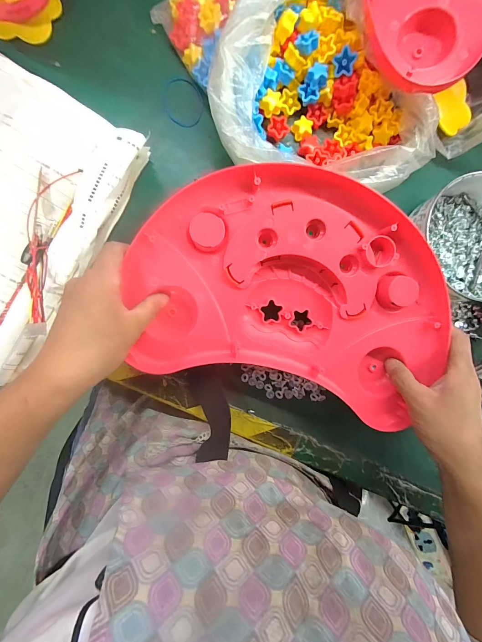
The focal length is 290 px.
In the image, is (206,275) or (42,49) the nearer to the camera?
(206,275)

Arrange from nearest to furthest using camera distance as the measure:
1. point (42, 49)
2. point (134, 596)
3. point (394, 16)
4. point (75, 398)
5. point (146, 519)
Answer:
point (134, 596) < point (146, 519) < point (75, 398) < point (394, 16) < point (42, 49)

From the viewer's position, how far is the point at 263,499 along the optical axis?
207mm

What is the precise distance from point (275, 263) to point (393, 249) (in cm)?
12.0

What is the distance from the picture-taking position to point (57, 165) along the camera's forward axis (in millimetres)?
297

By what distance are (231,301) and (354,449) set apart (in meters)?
0.234

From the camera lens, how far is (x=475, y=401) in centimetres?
26.7

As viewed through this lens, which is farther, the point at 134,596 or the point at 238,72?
the point at 238,72

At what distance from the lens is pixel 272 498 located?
21.0 cm

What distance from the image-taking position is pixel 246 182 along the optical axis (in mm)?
274

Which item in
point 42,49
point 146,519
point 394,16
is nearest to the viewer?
point 146,519

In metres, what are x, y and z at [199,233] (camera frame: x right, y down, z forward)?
(-0.039, -0.082, 0.267)

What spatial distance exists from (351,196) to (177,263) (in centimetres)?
18.7

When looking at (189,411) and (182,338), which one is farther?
(189,411)

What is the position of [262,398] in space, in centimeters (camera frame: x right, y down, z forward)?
(2.5, 9.1, 33.4)

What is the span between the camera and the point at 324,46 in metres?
0.312

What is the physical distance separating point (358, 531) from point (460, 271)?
319 millimetres

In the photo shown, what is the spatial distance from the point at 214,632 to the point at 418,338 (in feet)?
1.009

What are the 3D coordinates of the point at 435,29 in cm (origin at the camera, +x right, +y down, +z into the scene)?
(19.3, -28.9, 28.3)

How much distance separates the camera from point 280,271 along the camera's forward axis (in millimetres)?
311

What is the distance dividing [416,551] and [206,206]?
774 millimetres

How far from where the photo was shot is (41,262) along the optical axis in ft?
0.914

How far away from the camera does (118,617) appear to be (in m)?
0.137
